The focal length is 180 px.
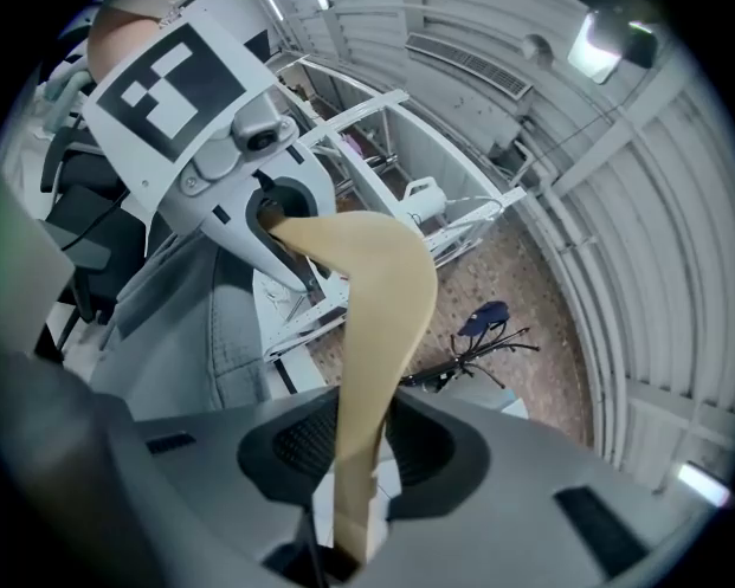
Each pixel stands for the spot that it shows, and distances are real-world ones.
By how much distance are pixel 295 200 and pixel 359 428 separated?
0.516ft

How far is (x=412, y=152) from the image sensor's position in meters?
1.00

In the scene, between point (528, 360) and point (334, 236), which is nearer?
point (334, 236)

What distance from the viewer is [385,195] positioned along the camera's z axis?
71.0 centimetres

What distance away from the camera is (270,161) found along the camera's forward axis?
0.09 m

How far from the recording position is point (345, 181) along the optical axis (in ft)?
4.58

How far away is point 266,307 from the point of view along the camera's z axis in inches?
34.63

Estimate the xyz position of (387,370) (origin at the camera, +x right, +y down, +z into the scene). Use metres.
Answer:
(0.010, 0.038, 0.084)

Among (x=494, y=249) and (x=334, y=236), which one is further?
(x=494, y=249)

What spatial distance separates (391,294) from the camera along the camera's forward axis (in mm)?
95

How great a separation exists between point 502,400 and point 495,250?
3.473ft

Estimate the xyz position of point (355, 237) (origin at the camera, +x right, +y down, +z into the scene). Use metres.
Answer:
(-0.007, -0.036, 0.109)

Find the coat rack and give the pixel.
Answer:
[474,347]

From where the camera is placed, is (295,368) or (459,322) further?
(295,368)

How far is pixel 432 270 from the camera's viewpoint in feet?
0.31

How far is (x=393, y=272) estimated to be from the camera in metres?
0.10

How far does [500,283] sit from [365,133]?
1.85 meters

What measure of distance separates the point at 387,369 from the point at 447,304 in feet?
4.29
